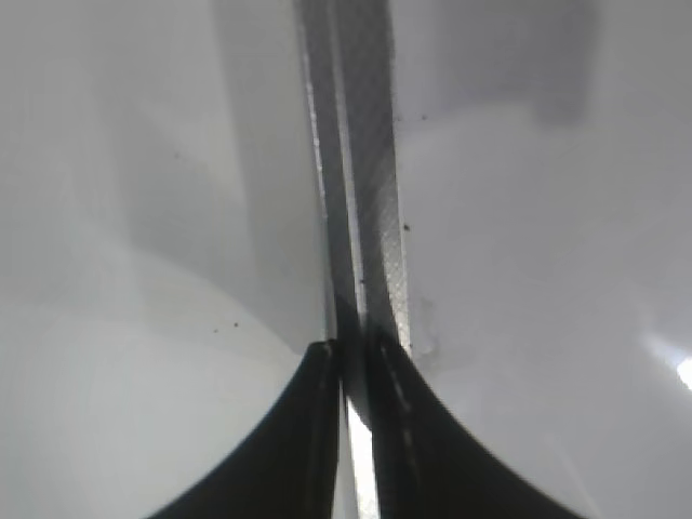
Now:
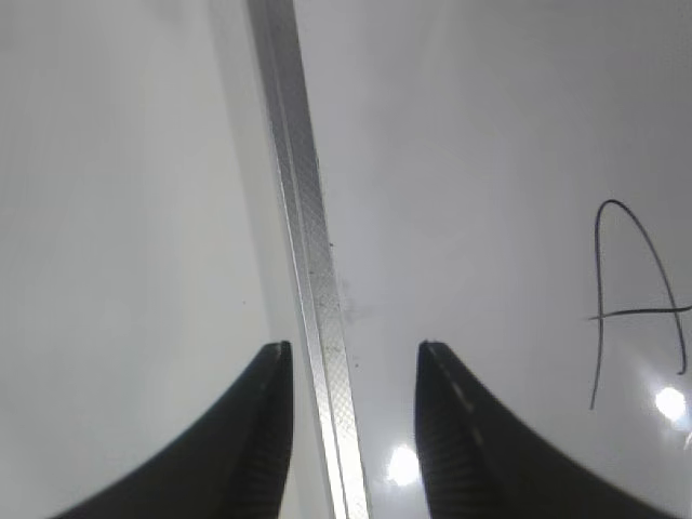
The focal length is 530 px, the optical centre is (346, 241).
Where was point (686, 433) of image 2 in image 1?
out of view
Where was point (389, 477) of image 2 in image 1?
out of view
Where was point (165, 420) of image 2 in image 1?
[105, 499]
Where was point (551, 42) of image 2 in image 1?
out of view
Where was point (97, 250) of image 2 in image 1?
out of view
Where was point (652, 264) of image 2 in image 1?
out of view
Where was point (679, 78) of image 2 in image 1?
out of view
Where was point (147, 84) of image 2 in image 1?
out of view
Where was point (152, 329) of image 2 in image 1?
[73, 356]
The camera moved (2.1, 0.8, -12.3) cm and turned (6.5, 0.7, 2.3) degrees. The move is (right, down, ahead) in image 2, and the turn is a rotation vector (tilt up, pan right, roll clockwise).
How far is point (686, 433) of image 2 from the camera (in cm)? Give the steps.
Match in image 1: out of view, so can't triangulate
Depth by eye ≈ 32.5 cm
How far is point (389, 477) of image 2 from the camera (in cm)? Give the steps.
Match in image 1: out of view, so can't triangulate
Depth by eye ≈ 30.3 cm
